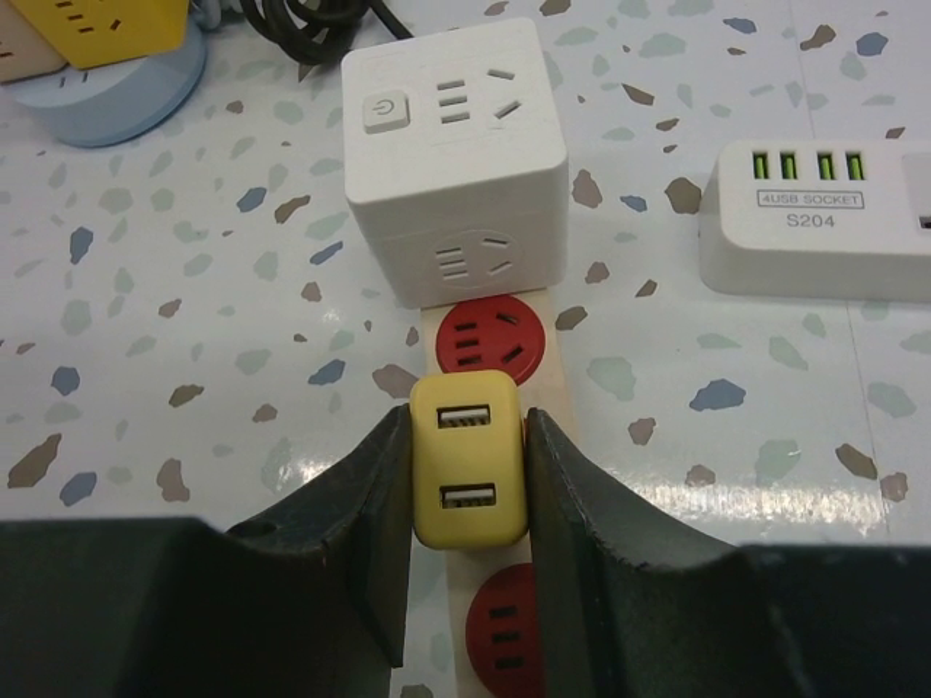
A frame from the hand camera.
the yellow two-port USB plug @ [466, 458]–the cream power strip @ [550, 393] distance ... 5.5 cm
the white cube adapter width (real) ... 5.4 cm
which farther the white four-USB strip @ [815, 218] vs the white cube adapter ... The white four-USB strip
